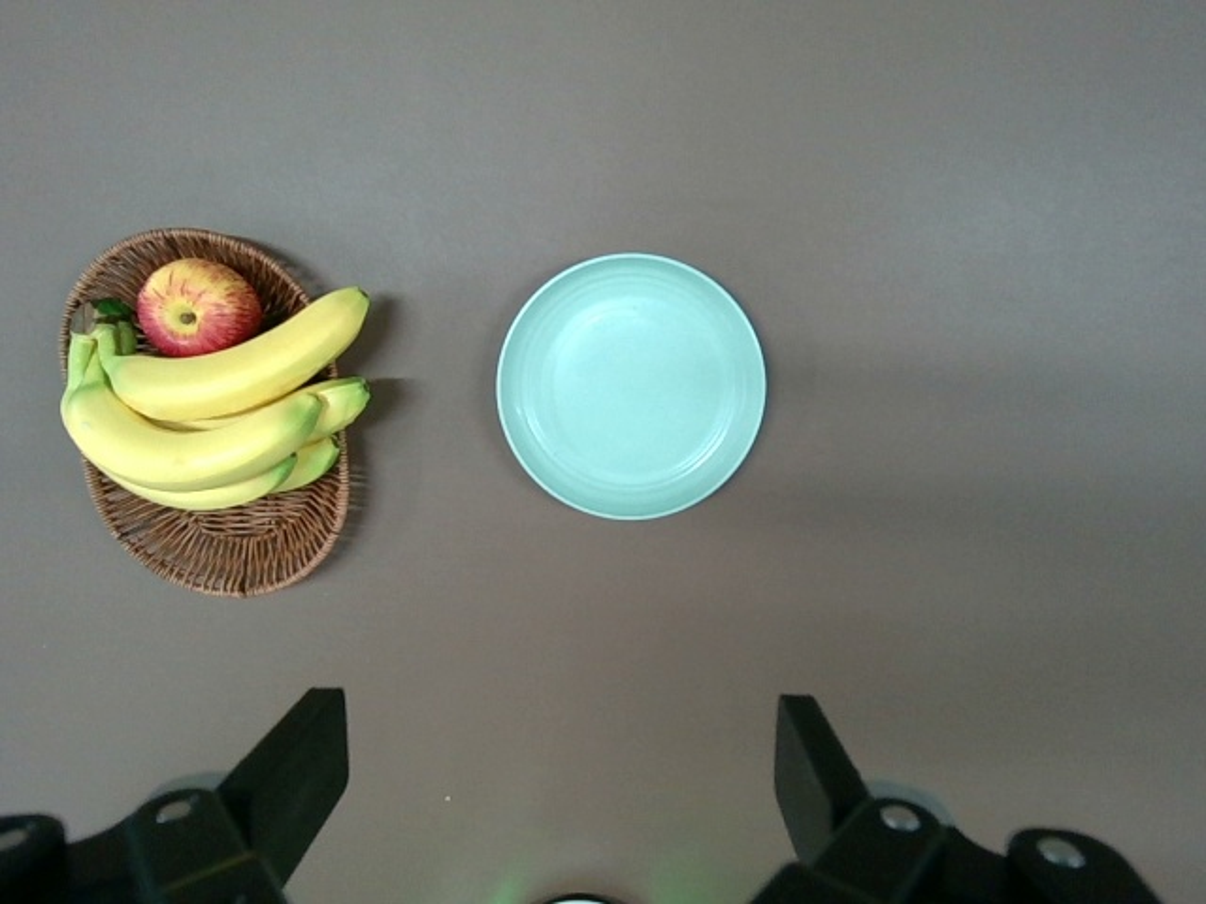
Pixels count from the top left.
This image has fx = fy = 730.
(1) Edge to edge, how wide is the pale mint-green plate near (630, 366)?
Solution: ~20.0 cm
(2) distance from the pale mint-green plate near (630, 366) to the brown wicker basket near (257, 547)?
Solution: ~33.6 cm
